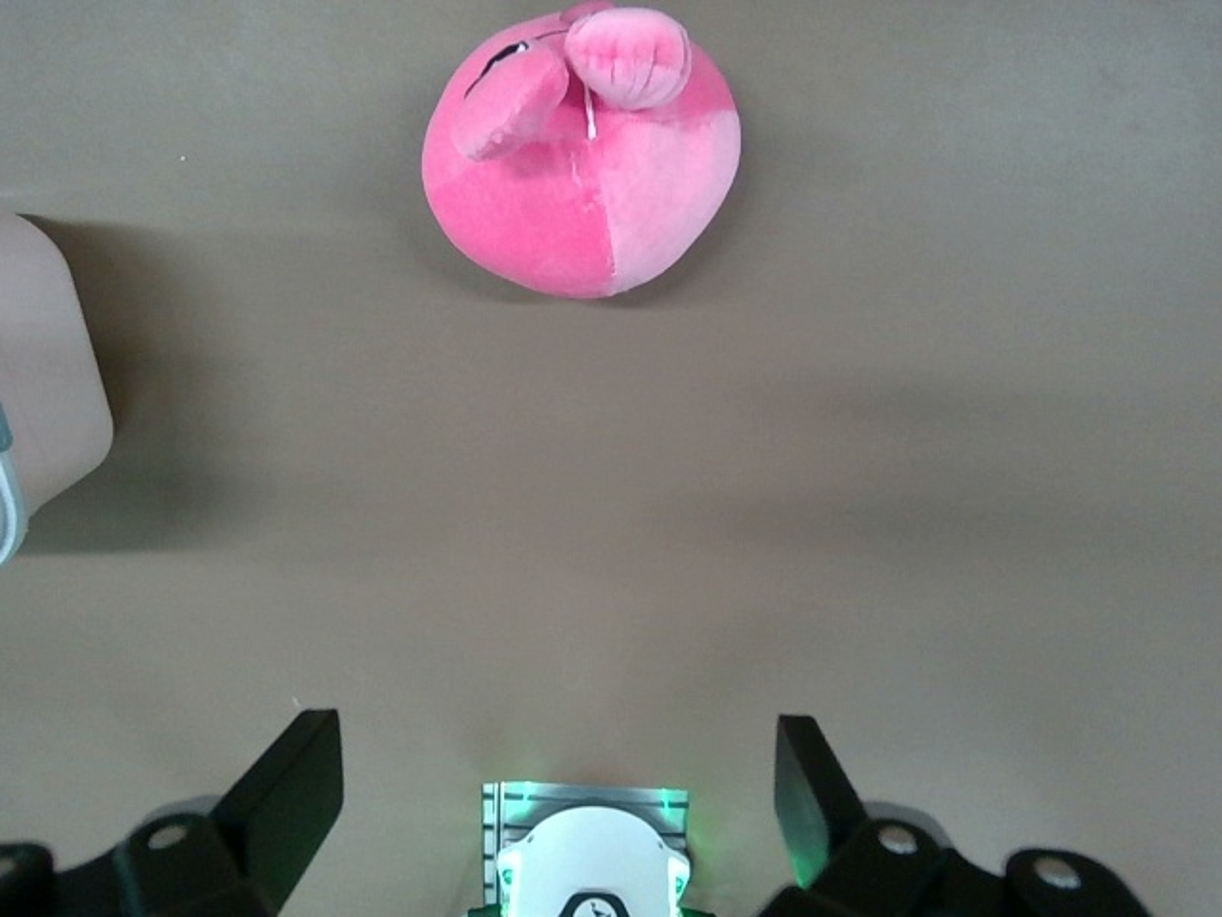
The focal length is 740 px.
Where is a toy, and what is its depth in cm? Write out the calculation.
Pixel: (579, 167)
Endpoints: (480, 46), (685, 252)
Span in pixels = √((685 − 480)² + (252 − 46)²) = 291 px
True span ≈ 15.6 cm
Depth = focal length × true span / span in pixels = 740 × 15.6 / 291 = 39.7 cm
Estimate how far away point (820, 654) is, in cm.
64.5
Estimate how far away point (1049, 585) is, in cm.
62.2
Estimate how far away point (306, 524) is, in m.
0.597
